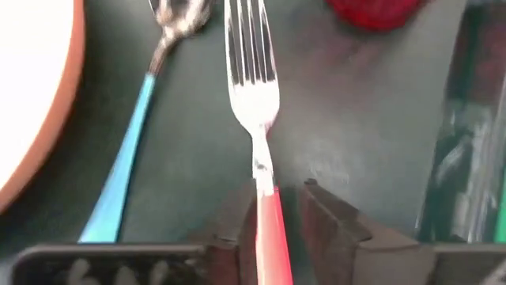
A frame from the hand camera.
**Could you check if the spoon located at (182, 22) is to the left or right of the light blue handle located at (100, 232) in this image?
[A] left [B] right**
B

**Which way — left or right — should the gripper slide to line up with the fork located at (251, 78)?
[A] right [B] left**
B

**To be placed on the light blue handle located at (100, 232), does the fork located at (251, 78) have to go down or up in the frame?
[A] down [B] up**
A

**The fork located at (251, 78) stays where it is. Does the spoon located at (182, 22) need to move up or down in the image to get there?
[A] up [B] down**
B

